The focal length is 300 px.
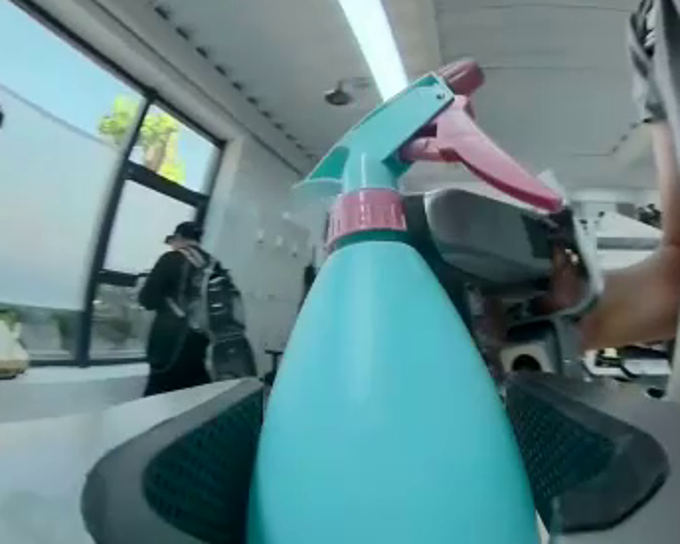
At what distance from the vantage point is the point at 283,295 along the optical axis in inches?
123.87

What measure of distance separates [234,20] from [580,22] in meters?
2.188

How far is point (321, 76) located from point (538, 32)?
5.110 ft

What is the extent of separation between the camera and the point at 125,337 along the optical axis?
2.282 metres

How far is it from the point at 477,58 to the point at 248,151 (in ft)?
7.544

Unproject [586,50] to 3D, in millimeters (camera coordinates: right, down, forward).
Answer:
(1534, -1383, 1179)

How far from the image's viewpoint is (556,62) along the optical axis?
1.355 meters

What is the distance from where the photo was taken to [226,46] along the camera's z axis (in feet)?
5.798

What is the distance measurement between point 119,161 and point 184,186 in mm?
678

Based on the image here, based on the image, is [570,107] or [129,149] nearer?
[570,107]

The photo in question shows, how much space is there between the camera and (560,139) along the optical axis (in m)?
2.091

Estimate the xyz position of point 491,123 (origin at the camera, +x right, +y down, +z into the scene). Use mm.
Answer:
(1285, -1267, 2146)

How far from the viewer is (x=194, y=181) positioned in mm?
2749

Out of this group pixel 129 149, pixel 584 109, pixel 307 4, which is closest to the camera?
pixel 307 4

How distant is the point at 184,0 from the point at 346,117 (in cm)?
157.5

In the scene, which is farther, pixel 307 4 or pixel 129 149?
pixel 129 149

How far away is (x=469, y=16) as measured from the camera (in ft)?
4.089

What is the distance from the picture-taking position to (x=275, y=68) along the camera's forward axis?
1956mm

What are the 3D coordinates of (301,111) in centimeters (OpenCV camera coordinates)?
(-37.8, -143.0, 245.5)

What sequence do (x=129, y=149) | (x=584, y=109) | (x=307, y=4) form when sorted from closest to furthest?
(x=307, y=4)
(x=584, y=109)
(x=129, y=149)

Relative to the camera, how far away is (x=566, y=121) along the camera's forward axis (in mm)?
1851

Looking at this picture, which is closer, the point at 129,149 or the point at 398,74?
the point at 398,74

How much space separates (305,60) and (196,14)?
82.4cm
